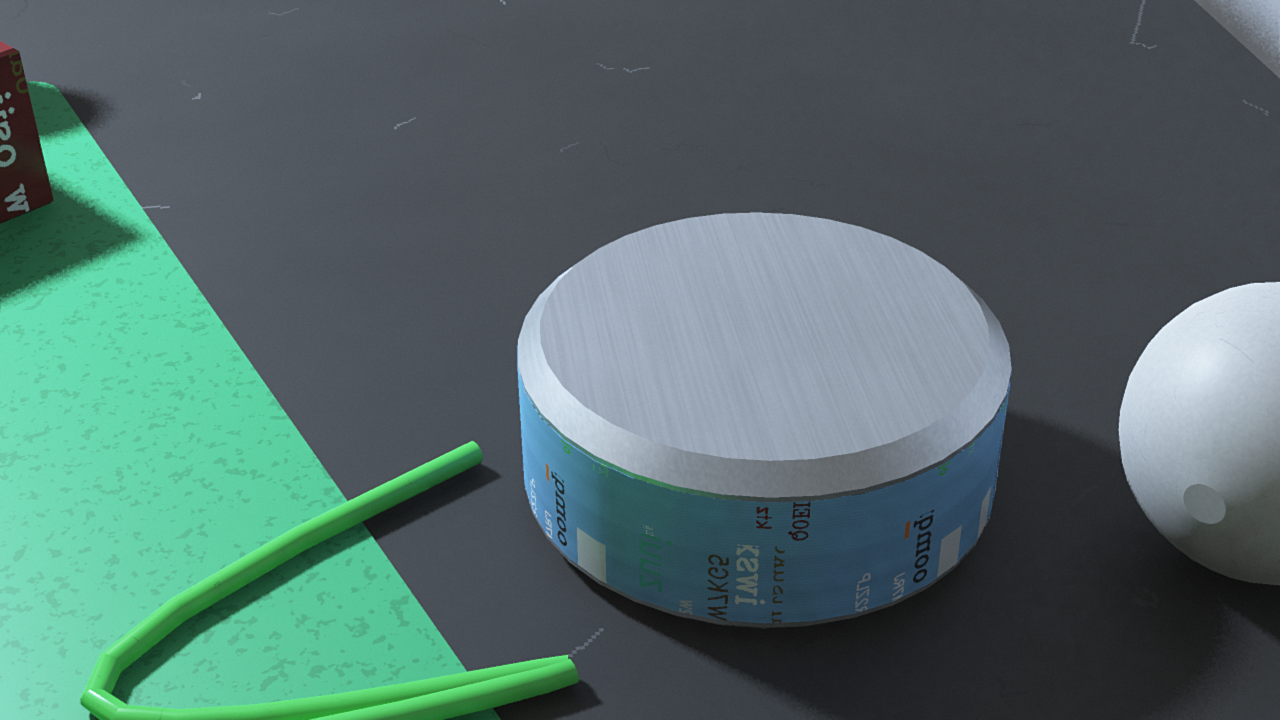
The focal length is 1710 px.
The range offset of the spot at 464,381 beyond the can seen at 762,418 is 7.0 cm.
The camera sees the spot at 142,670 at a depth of 27.6 cm.
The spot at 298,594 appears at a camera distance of 29.0 cm.
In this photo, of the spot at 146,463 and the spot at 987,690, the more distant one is the spot at 146,463.
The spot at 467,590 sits 29.2 cm from the camera.
